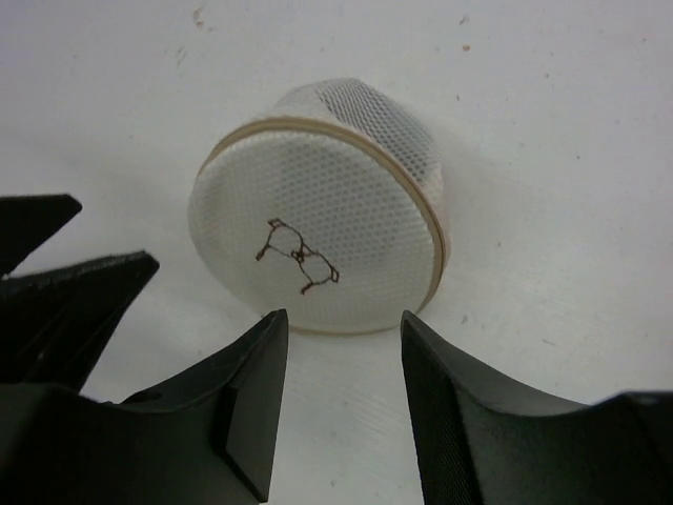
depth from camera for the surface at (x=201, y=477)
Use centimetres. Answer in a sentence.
Relative to the camera, the surface at (x=201, y=477) sits at a depth of 6.4 centimetres.
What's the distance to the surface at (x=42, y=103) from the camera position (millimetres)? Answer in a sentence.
The camera sees the surface at (x=42, y=103) at a depth of 428 millimetres.
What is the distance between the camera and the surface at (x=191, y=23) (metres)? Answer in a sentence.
The camera sees the surface at (x=191, y=23) at a depth of 0.410 metres.
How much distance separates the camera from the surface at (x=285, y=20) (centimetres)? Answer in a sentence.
The depth of the surface at (x=285, y=20) is 39.1 centimetres.
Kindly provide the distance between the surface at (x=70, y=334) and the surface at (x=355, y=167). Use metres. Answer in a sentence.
Measured in 3D, the distance from the surface at (x=70, y=334) to the surface at (x=355, y=167) is 0.154 metres.
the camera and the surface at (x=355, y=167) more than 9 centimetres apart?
yes
